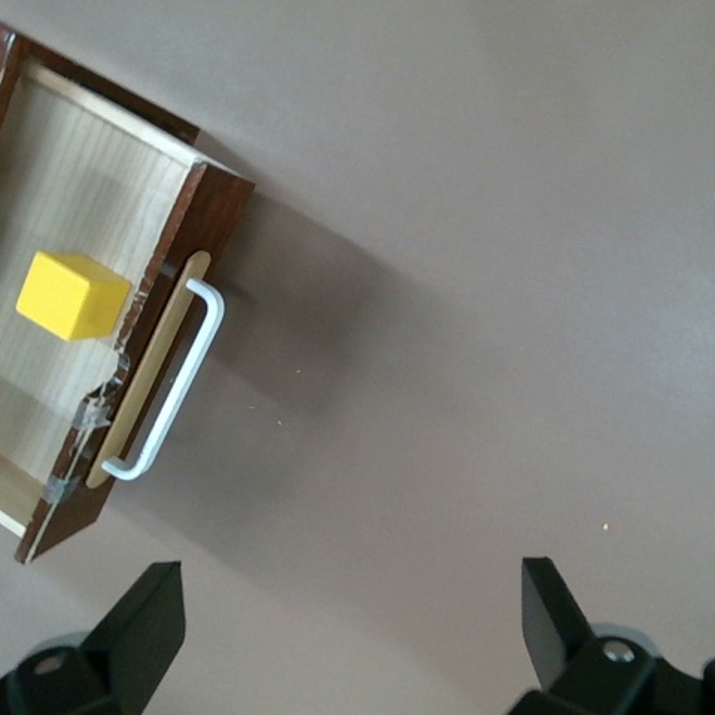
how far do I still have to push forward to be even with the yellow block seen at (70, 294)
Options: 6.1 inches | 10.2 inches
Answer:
10.2 inches
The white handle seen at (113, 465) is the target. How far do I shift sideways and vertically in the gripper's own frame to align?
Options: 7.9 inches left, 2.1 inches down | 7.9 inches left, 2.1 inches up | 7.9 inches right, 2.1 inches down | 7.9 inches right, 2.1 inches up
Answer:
7.9 inches left, 2.1 inches down
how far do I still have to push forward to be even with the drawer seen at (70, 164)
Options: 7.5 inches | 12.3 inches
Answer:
12.3 inches
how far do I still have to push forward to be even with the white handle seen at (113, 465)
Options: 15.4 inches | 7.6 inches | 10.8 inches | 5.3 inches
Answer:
10.8 inches
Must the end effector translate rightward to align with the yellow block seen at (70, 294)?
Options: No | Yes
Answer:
No
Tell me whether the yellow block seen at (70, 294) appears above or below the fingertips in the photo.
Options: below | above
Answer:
above
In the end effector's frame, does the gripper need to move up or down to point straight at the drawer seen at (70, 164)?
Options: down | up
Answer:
up
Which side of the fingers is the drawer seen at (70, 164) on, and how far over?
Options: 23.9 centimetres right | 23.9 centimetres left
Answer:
23.9 centimetres left
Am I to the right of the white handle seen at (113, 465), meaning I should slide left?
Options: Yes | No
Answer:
Yes
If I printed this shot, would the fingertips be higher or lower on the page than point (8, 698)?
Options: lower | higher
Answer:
higher
